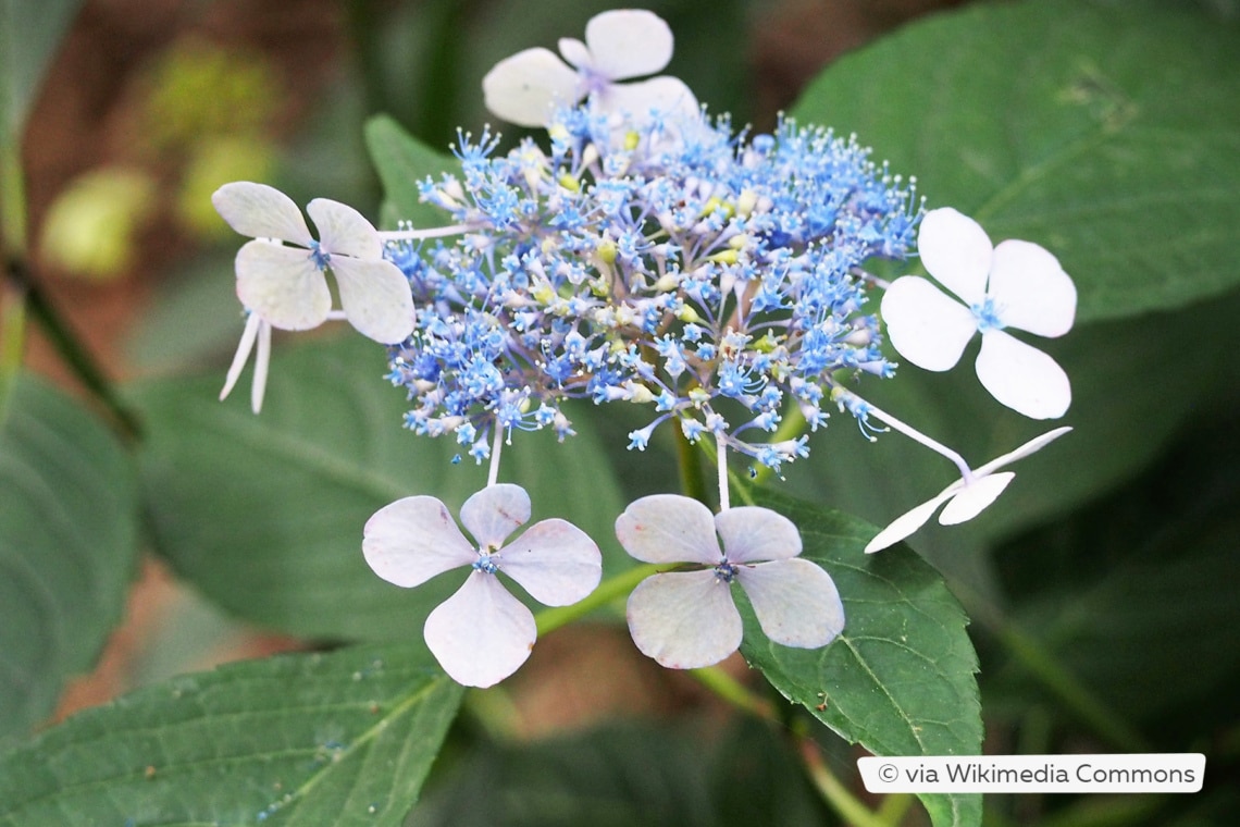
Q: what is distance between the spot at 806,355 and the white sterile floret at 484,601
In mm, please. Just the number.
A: 53
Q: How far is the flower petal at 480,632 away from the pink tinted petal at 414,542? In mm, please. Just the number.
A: 14
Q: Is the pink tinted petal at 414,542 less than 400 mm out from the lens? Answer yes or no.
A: yes
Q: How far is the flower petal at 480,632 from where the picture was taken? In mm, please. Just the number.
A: 238
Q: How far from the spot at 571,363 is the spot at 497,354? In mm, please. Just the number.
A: 10
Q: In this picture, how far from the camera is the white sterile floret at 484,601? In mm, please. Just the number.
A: 239
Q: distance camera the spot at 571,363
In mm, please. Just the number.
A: 245
